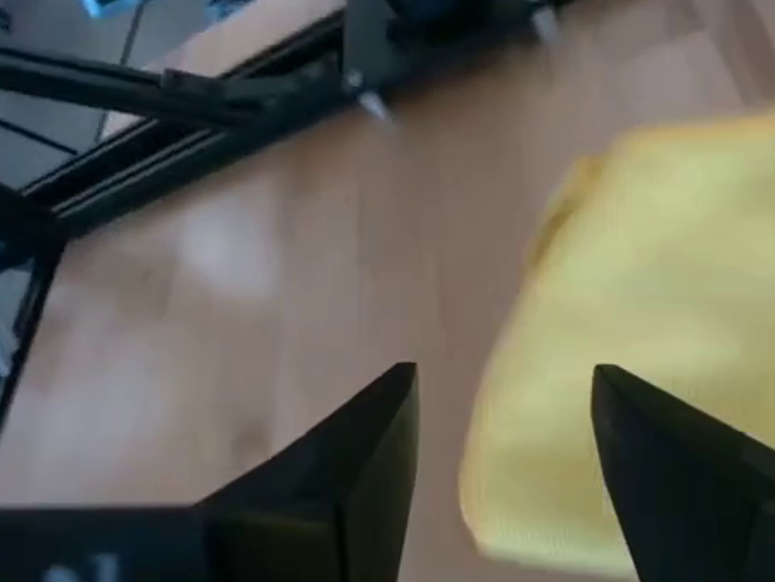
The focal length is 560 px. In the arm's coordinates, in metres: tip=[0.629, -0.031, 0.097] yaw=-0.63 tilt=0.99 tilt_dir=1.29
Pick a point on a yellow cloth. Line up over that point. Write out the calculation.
Yellow cloth: at (772, 263)
Spot straight below the gripper: (629, 494)
Error right in the picture ≈ 0.059 m
Error up in the picture ≈ 0.059 m
Picture right, in the arm's axes = (cos(yaw), sin(yaw)) = (cos(-0.63), sin(-0.63)) = (0.808, -0.589)
Picture up, in the arm's axes = (-sin(yaw), cos(yaw)) = (0.589, 0.808)
Move = error right * picture right + error up * picture up = 0.059 * (0.808, -0.589) + 0.059 * (0.589, 0.808) = (0.082, 0.013) m
Target = tip + move = (0.629, -0.031) + (0.082, 0.013) = (0.711, -0.018) m
Length of the move = sqrt(0.082^2 + 0.013^2) = 0.083 m
Lined up to begin with (within 0.02 m)? 0.083 >= 0.02, so no
